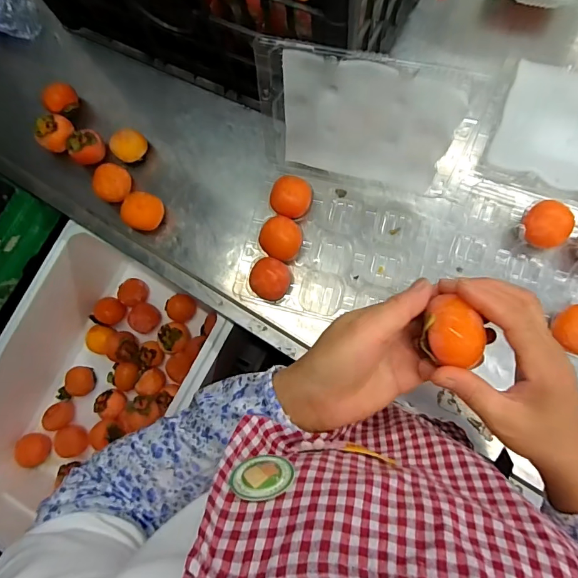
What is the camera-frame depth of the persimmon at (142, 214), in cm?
55.2
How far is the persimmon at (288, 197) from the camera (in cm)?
52.7
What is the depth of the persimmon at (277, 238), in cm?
52.2
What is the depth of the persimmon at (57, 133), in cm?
57.8
